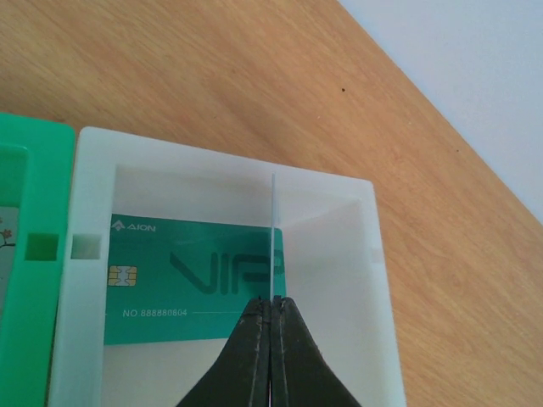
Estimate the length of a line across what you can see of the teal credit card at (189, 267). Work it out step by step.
Actual size ≈ 5.4 cm
Endpoints: (186, 339), (191, 222)
Apparent size = √((191 - 186)² + (339 - 222)²) = 117 px
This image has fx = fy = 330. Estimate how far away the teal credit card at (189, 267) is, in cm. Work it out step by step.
Distance from the camera = focal length × actual size / apparent size = 330 × 5.4 / 117 = 15.2 cm
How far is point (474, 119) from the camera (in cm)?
36.7
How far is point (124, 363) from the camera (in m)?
0.15
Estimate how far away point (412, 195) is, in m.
0.30
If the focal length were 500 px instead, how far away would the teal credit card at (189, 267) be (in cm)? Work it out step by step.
Distance from the camera = focal length × actual size / apparent size = 500 × 5.4 / 117 = 23.1 cm
